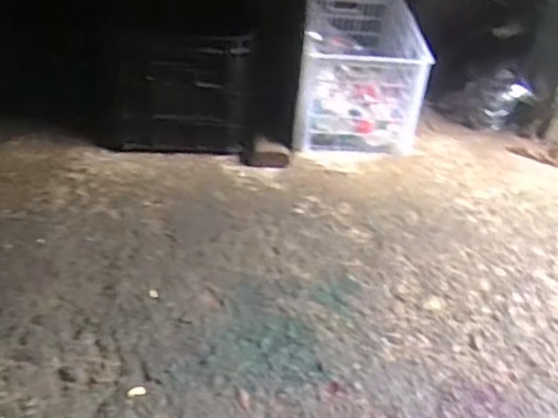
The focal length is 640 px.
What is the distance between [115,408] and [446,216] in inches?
33.07

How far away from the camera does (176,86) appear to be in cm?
153.7

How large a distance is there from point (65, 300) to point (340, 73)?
867mm

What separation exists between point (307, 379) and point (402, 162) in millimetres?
739

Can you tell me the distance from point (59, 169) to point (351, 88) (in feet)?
2.41

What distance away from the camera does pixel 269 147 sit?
1562 mm

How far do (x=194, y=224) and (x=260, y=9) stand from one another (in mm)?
490

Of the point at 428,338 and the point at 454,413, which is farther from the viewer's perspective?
the point at 428,338

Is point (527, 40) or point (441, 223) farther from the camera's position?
point (527, 40)

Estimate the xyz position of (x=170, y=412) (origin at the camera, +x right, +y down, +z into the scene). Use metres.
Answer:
(-0.172, 0.323, 1.002)

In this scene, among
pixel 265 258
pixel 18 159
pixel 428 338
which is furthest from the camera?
pixel 18 159

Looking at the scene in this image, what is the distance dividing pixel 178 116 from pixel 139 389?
29.22 inches

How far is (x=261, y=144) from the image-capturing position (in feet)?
5.12

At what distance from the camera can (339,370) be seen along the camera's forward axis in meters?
1.09

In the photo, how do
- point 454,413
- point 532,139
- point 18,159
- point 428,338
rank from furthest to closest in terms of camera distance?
point 532,139 > point 18,159 > point 428,338 > point 454,413

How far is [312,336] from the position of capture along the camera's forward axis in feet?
3.79

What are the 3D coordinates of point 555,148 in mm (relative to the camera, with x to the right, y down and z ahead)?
(759, -165, 1744)

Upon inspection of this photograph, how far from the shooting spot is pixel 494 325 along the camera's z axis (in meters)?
1.21

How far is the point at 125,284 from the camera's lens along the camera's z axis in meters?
1.23

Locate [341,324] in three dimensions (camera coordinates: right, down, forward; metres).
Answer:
(0.118, 0.216, 1.185)

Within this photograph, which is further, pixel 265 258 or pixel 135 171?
pixel 135 171

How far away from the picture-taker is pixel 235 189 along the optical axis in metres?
1.50

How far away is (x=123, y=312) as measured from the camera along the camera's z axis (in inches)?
46.33
